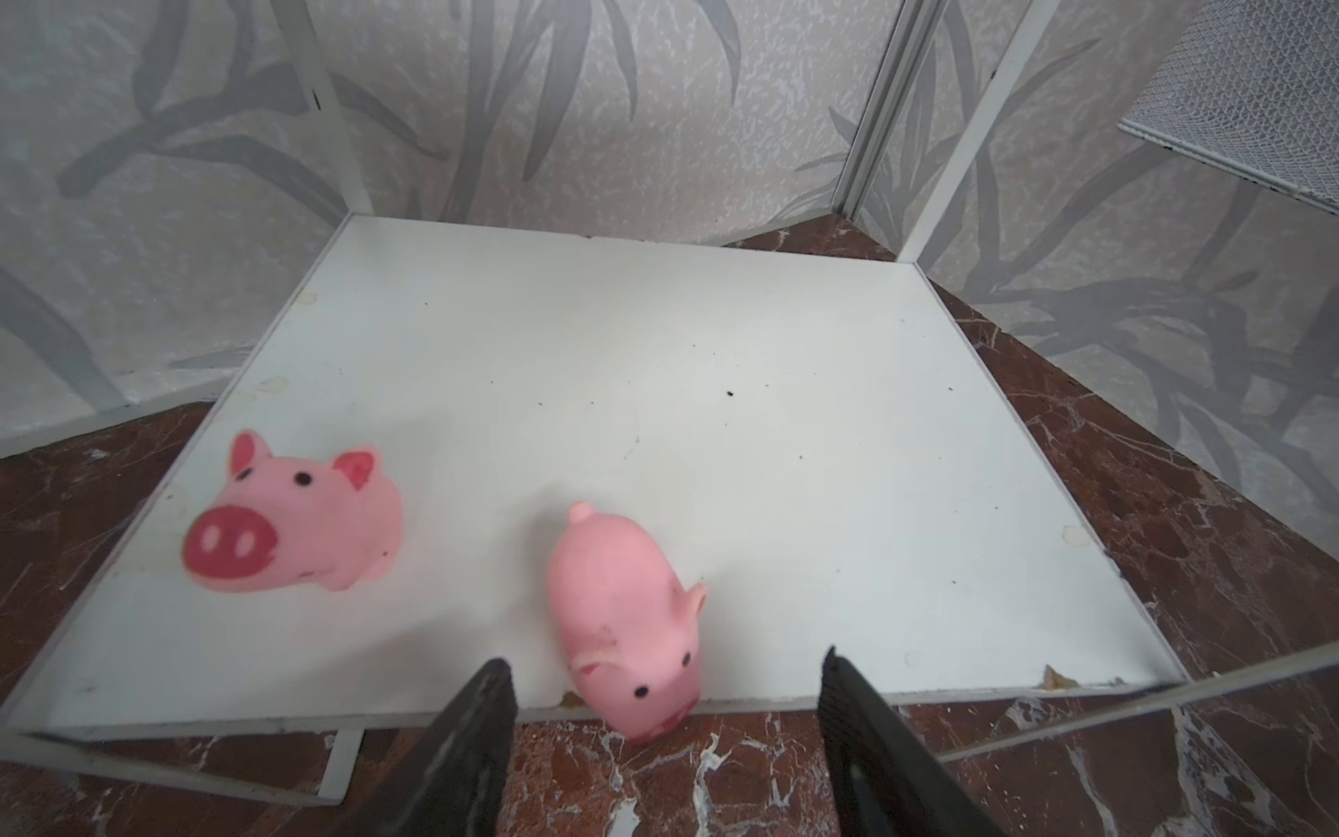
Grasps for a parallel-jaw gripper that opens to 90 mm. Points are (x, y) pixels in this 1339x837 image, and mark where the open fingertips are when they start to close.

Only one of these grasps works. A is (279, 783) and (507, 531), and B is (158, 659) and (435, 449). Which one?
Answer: B

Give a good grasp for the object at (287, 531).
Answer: [[193, 662], [439, 470]]

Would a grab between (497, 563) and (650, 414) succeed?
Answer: No

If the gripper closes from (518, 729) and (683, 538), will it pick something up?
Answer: Yes

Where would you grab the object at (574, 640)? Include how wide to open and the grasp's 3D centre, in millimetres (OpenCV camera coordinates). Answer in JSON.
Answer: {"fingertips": [[527, 730], [690, 549]], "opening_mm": 56, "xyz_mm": [-12, 49, 116]}

